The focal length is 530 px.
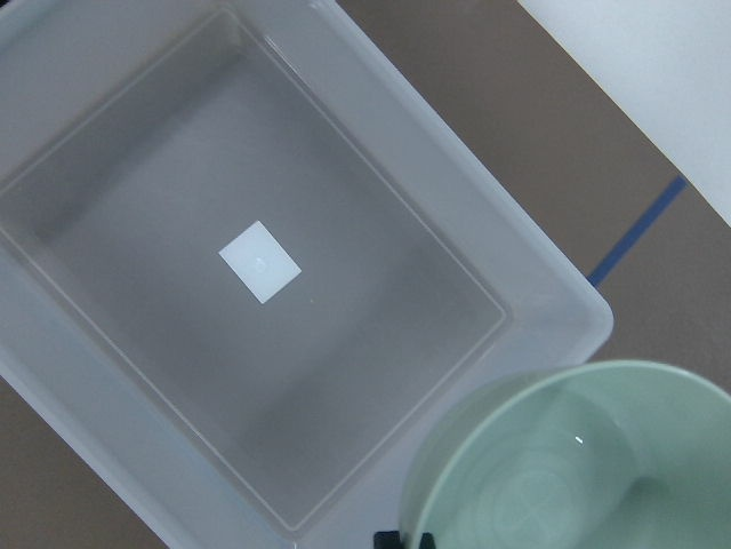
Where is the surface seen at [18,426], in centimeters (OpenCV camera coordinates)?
(-21.8, 9.3, 33.3)

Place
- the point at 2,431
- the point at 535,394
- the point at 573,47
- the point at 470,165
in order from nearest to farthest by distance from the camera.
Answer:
the point at 535,394, the point at 470,165, the point at 2,431, the point at 573,47

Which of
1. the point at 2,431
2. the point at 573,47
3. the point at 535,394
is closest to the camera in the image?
the point at 535,394

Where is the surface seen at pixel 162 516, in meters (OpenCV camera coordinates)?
(-0.100, 0.118, 0.262)

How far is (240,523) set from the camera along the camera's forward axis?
33.9 cm

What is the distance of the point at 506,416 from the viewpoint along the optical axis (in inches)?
8.13

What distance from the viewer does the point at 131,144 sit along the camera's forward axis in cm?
34.9

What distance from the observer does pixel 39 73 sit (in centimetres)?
29.2

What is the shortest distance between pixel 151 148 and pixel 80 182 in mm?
50

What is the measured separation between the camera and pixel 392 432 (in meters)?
0.365

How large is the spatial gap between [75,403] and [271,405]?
12.0 cm

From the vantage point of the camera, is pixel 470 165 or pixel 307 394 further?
pixel 307 394

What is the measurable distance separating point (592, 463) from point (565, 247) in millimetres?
208

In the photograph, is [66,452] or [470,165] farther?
[66,452]

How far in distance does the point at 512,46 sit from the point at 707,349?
271mm

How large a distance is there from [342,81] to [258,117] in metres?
0.069

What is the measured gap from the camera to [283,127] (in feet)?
1.194

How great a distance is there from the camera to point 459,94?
38.3cm

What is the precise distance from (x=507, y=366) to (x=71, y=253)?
0.990ft

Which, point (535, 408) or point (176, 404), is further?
point (176, 404)

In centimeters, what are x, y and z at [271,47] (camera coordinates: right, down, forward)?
(-6.5, -15.7, 36.3)

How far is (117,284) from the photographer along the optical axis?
1.130 ft

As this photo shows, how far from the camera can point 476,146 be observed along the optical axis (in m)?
0.383
